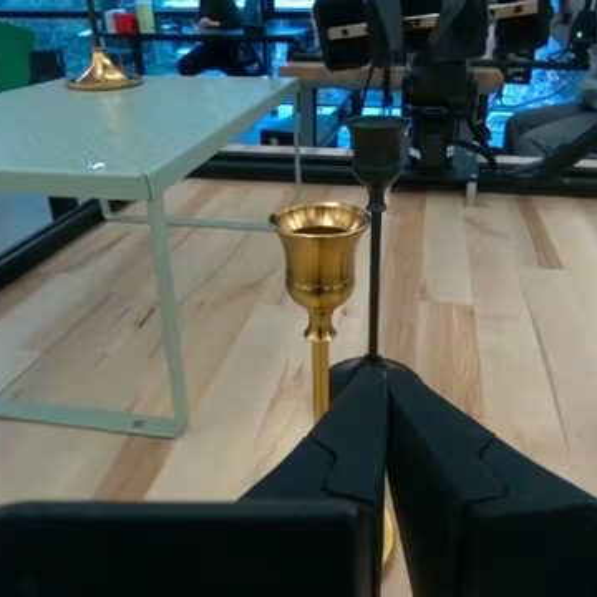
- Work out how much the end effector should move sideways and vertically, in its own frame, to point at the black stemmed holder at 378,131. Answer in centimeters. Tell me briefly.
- Move the gripper 0.9 centimeters right and 4.5 centimeters up.
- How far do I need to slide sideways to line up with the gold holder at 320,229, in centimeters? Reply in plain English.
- 1.6 centimeters left to line up with the gold holder at 320,229.
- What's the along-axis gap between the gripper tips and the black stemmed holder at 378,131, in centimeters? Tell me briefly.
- Around 17.5 centimeters to go.
